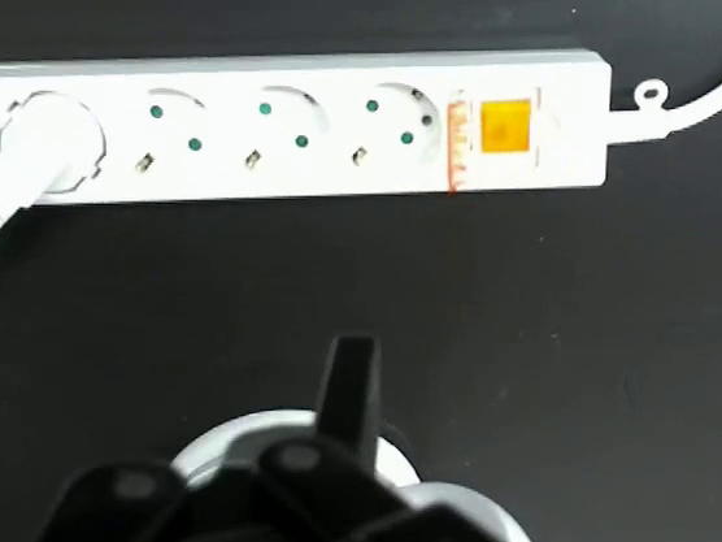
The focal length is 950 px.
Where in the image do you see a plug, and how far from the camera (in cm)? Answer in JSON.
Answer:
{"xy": [46, 152], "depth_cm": 35.2}

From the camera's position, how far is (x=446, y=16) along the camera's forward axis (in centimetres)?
38.7

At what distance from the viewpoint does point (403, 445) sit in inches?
18.04

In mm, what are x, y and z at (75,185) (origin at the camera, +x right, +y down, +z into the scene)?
(-106, -32, 370)

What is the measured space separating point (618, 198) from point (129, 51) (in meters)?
0.22

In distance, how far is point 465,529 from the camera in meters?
0.10

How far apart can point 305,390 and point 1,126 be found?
174 mm

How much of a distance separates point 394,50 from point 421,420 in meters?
0.17

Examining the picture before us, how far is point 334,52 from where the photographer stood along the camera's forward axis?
0.39 m

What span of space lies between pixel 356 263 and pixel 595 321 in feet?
0.38

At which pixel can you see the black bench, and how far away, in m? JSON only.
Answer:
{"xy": [709, 322], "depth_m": 0.437}

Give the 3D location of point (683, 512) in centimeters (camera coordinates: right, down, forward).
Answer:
(16.5, 12.4, 47.6)

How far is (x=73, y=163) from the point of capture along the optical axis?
0.36 m

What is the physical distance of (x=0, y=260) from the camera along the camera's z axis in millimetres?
425

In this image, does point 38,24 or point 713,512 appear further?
point 713,512

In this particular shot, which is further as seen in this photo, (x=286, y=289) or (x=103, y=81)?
(x=286, y=289)

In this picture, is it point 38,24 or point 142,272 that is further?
point 142,272

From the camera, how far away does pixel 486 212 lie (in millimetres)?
417

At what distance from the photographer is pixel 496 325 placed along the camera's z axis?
43.7 cm

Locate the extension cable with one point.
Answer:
(177,139)
